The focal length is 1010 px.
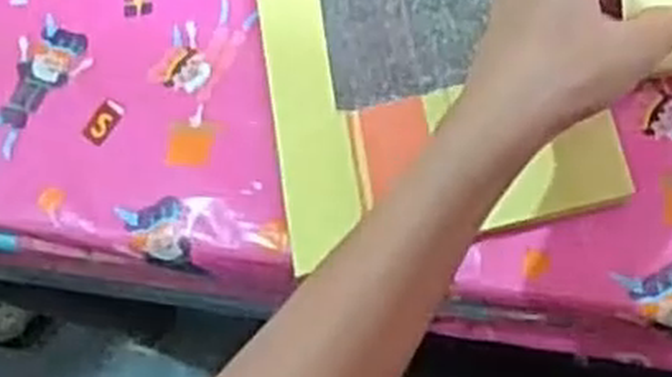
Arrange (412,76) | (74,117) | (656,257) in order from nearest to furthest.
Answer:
(656,257), (412,76), (74,117)

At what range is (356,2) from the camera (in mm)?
519

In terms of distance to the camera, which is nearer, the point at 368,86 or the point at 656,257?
the point at 656,257

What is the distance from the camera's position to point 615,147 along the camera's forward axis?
0.454 metres

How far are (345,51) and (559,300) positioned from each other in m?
0.164

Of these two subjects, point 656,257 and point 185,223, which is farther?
point 185,223

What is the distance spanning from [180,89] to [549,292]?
0.720ft

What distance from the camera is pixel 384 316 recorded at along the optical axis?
34.3 cm

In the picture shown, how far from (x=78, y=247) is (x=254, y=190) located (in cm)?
10.1

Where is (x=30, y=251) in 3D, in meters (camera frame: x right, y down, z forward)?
(-0.159, 0.032, 0.564)

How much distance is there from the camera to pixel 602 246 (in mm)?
456

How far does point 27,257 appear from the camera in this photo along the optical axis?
1.877 feet

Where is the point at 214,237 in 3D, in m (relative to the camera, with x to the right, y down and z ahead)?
(-0.058, 0.024, 0.512)

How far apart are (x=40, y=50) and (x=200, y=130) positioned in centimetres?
10.9

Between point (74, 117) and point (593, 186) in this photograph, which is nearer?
point (593, 186)

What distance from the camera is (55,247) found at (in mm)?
558

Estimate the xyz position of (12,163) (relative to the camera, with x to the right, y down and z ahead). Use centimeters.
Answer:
(-16.6, -1.4, 55.0)

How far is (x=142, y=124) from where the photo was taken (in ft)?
1.771

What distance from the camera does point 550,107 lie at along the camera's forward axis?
0.363m

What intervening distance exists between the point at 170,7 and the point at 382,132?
0.152 meters

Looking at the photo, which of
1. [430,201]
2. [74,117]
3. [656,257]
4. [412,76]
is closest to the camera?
[430,201]

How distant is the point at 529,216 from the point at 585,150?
40 mm

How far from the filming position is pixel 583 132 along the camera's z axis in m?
0.456
